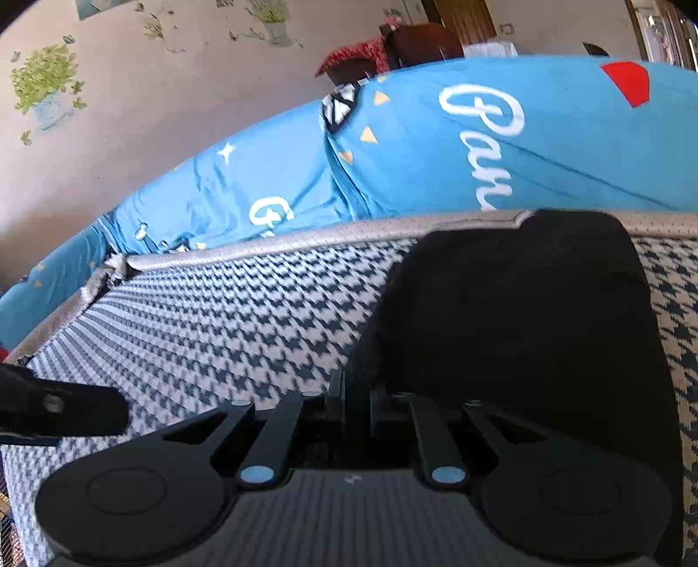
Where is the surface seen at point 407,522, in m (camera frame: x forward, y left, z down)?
(0.044, -0.009, 0.036)

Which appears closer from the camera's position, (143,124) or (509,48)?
(143,124)

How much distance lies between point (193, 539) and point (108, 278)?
0.802m

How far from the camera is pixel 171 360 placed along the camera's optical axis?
0.923 ft

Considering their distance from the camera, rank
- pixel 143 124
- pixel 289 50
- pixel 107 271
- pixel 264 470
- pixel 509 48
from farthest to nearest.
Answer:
1. pixel 289 50
2. pixel 509 48
3. pixel 143 124
4. pixel 107 271
5. pixel 264 470

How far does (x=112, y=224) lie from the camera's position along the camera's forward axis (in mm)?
670

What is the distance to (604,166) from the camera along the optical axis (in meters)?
0.221

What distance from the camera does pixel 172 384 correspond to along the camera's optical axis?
0.250 meters

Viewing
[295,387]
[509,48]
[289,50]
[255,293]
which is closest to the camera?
[295,387]

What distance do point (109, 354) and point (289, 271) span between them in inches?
11.18

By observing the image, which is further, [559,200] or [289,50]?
[289,50]

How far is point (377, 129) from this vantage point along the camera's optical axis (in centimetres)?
31.8

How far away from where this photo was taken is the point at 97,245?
2.115 feet

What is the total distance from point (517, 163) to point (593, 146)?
85 mm

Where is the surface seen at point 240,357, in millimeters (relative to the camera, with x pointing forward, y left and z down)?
(249, 90, 46)

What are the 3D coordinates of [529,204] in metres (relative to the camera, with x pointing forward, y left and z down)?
(0.276, -0.175, -0.095)

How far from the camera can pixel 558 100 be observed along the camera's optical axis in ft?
0.721

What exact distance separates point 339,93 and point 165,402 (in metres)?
0.381

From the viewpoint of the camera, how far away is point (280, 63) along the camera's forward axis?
54.39 inches

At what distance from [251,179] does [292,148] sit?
0.272 feet

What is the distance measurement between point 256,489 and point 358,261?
0.881 ft

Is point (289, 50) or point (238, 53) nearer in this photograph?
point (238, 53)

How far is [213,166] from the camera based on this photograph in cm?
45.2
